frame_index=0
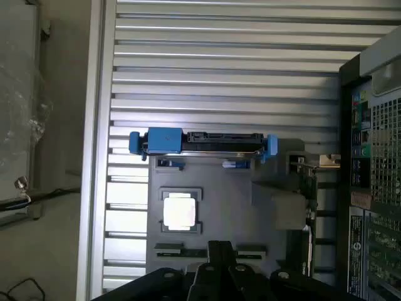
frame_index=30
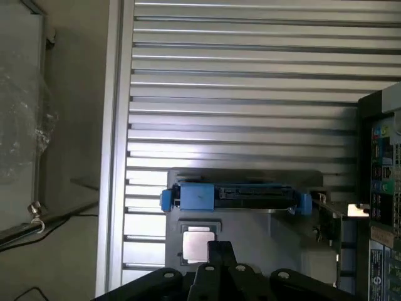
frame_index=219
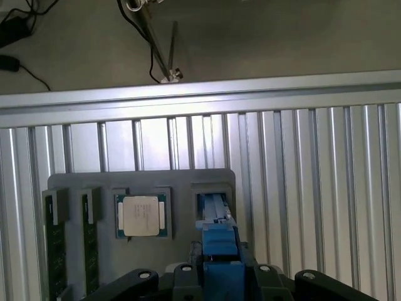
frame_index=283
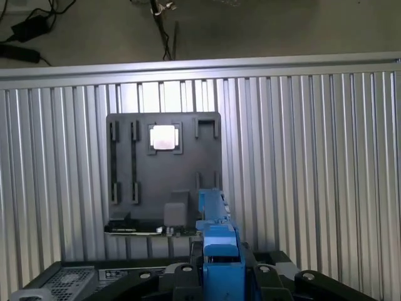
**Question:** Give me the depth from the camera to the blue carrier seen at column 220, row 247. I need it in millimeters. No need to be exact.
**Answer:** 123 mm

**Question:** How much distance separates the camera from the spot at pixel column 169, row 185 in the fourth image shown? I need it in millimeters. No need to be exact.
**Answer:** 444 mm

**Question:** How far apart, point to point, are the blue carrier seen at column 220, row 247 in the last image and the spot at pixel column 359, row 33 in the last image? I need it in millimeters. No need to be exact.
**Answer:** 1647 mm

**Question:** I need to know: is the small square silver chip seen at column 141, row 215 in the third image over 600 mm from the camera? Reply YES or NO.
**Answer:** NO

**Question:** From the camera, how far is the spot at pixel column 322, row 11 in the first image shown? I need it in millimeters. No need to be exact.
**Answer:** 351 mm

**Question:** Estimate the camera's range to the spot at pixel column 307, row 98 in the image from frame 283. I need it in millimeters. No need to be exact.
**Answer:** 458 mm

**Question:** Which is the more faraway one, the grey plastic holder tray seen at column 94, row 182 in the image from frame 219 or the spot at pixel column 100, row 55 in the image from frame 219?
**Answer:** The spot at pixel column 100, row 55 in the image from frame 219

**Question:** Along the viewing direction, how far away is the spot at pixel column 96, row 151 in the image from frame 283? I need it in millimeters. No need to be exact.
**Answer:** 447 mm

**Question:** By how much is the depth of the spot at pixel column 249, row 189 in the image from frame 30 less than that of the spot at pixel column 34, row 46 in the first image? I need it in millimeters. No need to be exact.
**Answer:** 939 mm

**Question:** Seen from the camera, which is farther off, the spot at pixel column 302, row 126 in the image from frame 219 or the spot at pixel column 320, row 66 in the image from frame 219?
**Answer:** The spot at pixel column 320, row 66 in the image from frame 219

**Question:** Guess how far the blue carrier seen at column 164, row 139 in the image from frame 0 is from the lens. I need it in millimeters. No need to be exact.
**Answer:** 188 mm

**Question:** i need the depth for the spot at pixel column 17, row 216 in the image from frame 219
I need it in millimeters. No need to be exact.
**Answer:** 276 mm

